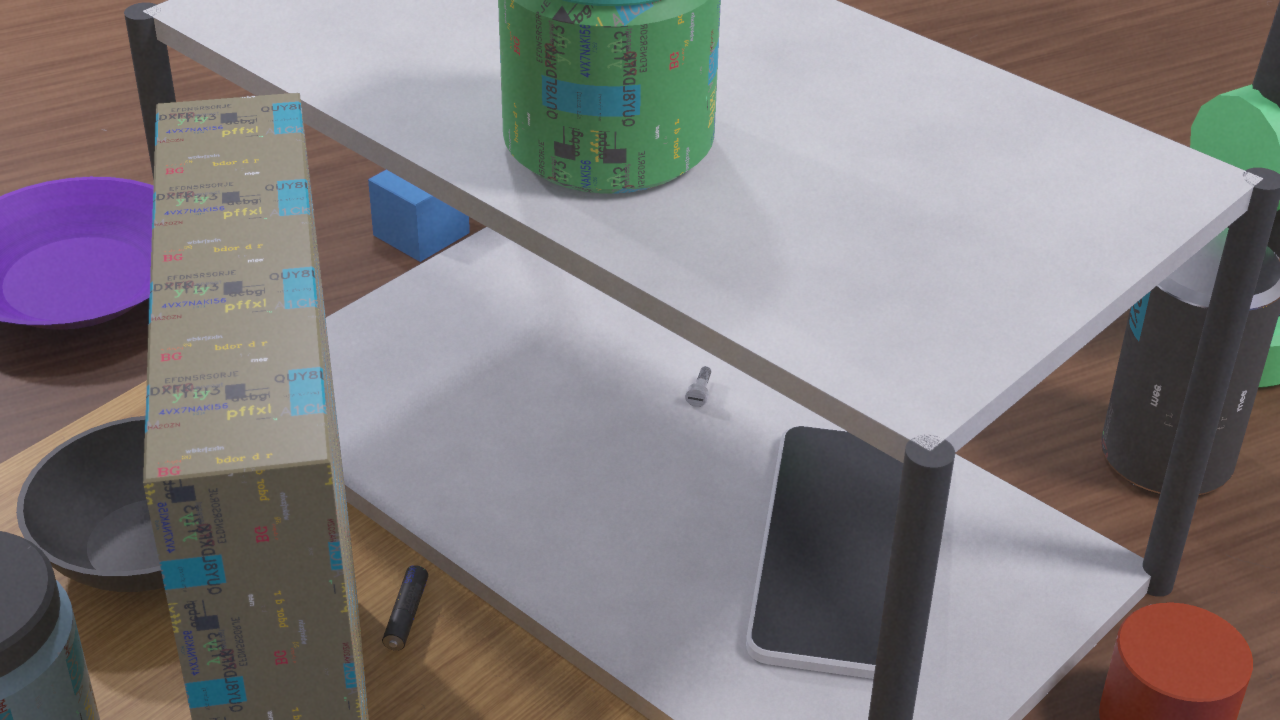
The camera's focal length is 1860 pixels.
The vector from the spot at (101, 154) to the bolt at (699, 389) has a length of 17.2 inches.
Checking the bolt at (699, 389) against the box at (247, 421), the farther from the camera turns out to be the bolt.
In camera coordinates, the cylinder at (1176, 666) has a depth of 30.0 inches.
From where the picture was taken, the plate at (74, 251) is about 41.4 inches away.
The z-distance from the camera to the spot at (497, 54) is 31.2 inches.
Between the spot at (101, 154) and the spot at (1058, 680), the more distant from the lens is the spot at (101, 154).
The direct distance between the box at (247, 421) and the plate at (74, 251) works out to 22.1 inches.
